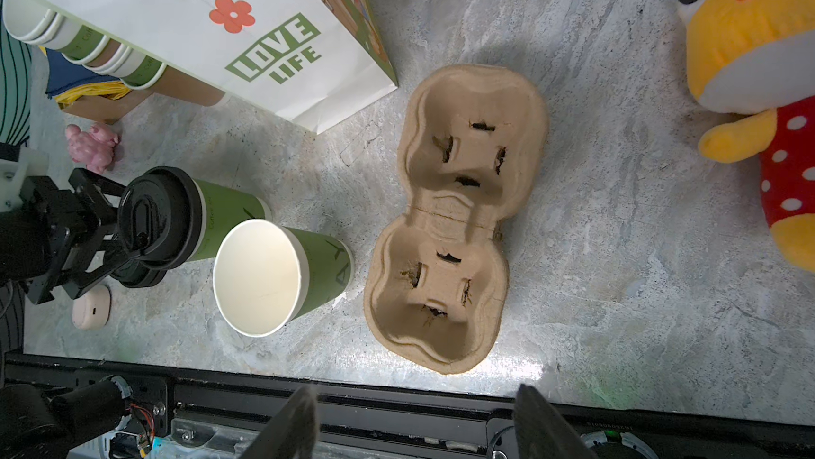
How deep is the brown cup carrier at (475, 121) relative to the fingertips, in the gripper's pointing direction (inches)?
Approx. 8.6 in.
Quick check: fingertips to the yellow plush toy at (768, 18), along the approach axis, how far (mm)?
Approx. 155 mm.
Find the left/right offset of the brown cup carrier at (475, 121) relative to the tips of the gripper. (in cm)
Right: 5.6 cm.
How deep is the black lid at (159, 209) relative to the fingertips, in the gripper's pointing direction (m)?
Approx. 0.192 m.
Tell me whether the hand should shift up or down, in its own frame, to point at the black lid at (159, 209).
Down.
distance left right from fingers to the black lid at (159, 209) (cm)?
Left: 21.7 cm.
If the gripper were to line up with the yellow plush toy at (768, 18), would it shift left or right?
Right.
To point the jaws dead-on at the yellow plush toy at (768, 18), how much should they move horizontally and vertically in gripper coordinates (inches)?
Right: 8.3 in, up: 4.1 in.
